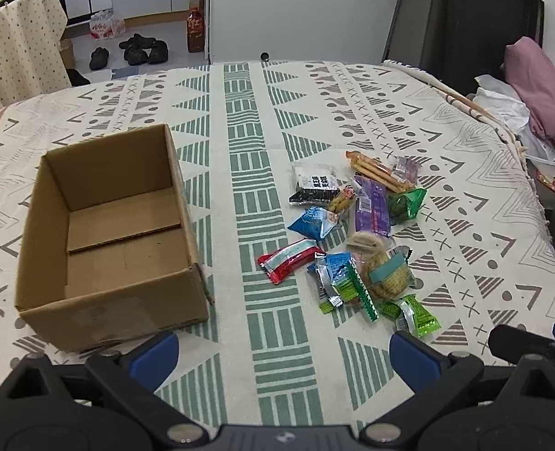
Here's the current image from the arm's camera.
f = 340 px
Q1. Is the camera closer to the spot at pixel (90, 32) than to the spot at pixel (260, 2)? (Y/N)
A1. N

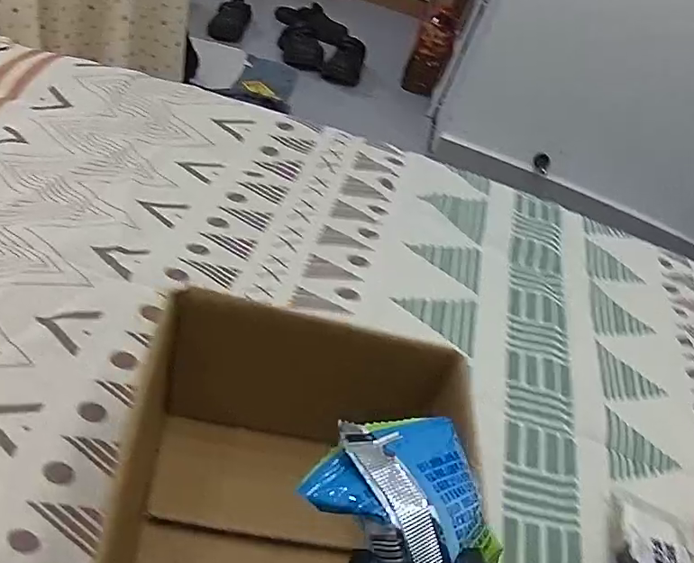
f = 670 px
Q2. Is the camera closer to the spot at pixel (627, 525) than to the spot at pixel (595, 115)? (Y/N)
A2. Y

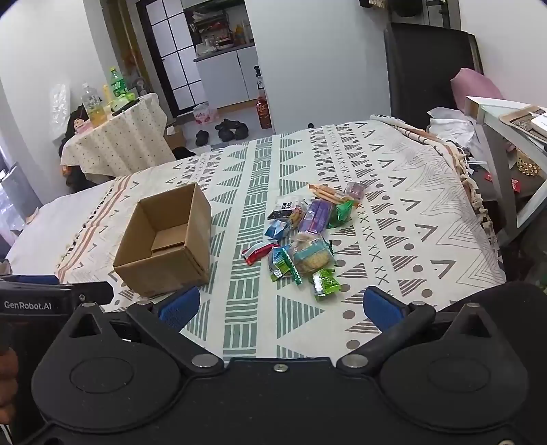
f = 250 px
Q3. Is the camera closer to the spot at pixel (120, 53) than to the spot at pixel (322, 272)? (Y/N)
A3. N

